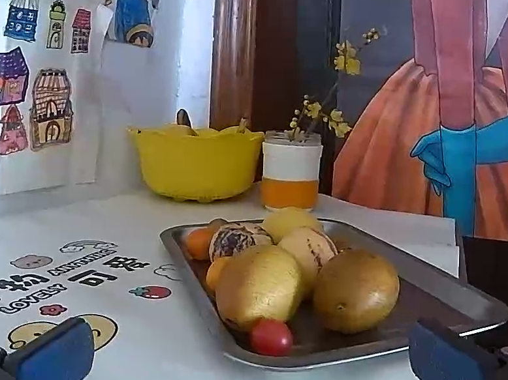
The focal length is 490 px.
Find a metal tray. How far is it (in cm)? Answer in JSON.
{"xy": [435, 295], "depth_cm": 35.1}
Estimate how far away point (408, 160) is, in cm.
93.4
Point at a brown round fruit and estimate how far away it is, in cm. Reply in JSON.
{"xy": [356, 289], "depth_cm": 27.9}
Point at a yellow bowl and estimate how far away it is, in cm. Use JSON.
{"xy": [207, 165], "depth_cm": 65.1}
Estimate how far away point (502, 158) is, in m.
0.865
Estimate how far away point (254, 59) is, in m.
0.804
